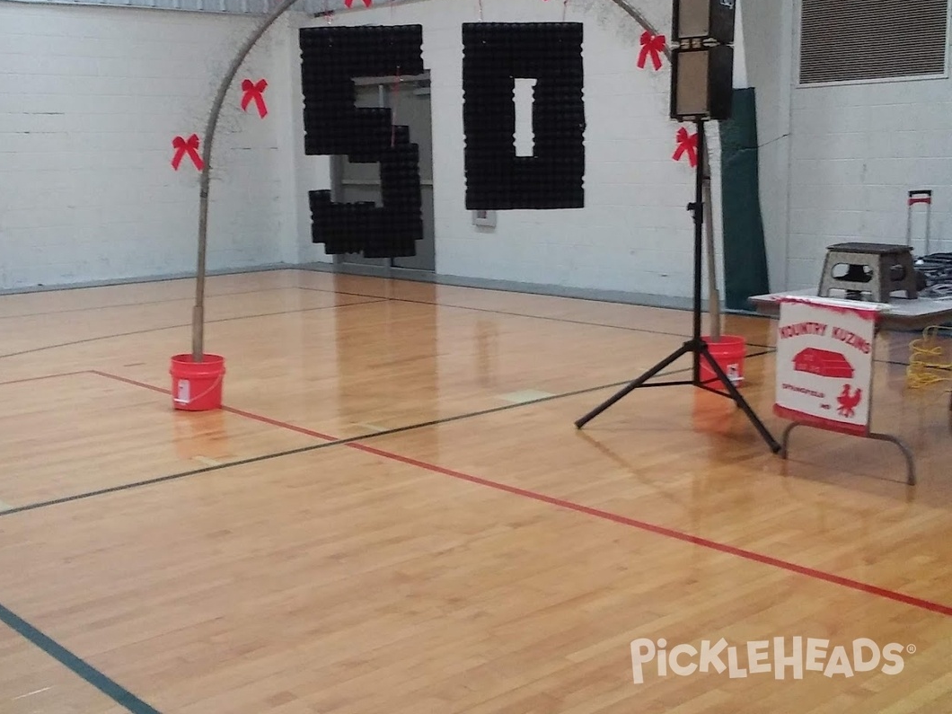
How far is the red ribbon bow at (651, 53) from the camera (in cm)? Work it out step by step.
Edge pixels: (654, 33), (654, 70)
Real size ≈ 18.1 cm
Size in pixels = 70 - 33 = 37 px
Focal length ≈ 1080 px
Distance = focal length * real size / size in pixels = 1080 * 18.1 / 37 = 528.3 cm
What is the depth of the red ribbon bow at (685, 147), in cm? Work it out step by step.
Edge pixels: (684, 127), (679, 161)
Real size ≈ 19.1 cm
Size in pixels = sqrt((684 - 679)^2 + (161 - 127)^2) = 34 px
Distance = focal length * real size / size in pixels = 1080 * 19.1 / 34 = 606.7 cm
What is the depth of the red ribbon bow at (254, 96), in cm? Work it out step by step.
Edge pixels: (262, 78), (262, 118)
Real size ≈ 17.1 cm
Size in pixels = 118 - 78 = 40 px
Distance = focal length * real size / size in pixels = 1080 * 17.1 / 40 = 461.7 cm
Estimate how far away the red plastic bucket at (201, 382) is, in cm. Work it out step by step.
Edge pixels: (204, 353), (204, 411)
Real size ≈ 27.1 cm
Size in pixels = 411 - 353 = 58 px
Distance = focal length * real size / size in pixels = 1080 * 27.1 / 58 = 504.6 cm
